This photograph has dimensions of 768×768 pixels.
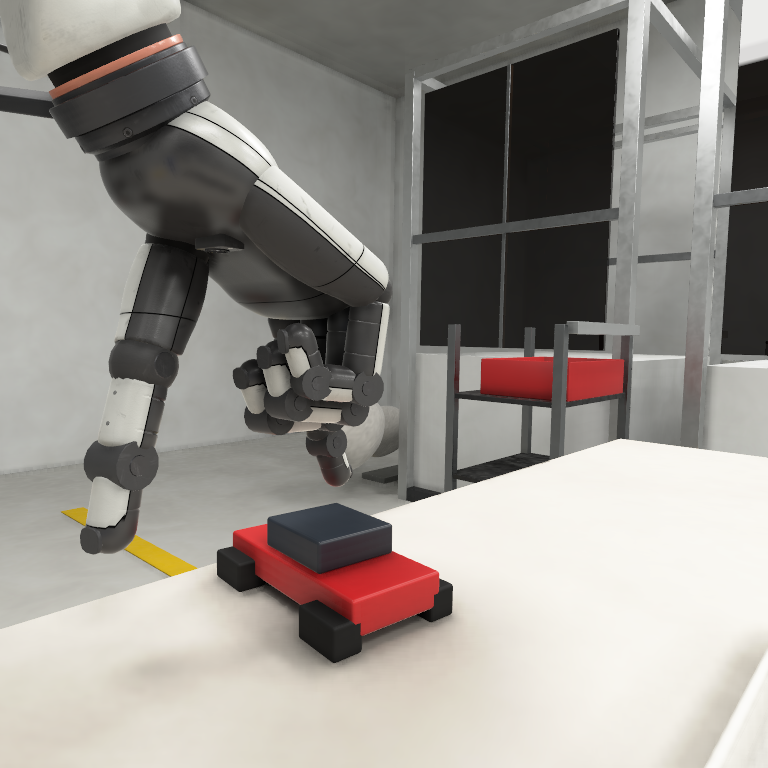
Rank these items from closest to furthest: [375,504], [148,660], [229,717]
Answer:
[229,717], [148,660], [375,504]

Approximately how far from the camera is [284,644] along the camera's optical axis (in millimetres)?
294

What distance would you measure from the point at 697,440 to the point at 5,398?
4.257 meters

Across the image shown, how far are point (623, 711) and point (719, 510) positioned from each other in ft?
1.179

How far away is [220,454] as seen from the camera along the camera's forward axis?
16.042 ft

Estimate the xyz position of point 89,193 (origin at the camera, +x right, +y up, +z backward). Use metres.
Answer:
(-2.198, 1.422, -4.385)

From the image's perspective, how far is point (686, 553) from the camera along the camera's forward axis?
428 mm

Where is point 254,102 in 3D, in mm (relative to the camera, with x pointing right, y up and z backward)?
(-1185, 2575, -5375)

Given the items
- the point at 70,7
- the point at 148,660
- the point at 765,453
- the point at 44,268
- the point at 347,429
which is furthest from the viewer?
the point at 44,268

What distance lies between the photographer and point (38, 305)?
418.5 centimetres

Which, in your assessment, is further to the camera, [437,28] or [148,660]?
[437,28]

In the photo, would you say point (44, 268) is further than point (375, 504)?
Yes

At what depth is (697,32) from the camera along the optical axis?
15.159 ft

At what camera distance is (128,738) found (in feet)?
0.737

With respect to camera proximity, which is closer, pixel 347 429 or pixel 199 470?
pixel 347 429

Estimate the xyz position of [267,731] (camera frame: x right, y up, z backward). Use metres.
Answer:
(-0.046, -0.136, -0.230)

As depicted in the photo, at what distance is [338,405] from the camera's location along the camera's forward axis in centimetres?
32.7

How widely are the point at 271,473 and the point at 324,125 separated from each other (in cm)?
372.7

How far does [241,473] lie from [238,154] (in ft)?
13.694

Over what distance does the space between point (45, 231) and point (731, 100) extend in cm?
465.1

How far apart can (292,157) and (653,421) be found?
4230 millimetres

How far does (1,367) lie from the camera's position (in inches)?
159.15

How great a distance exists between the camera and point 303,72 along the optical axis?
18.891ft
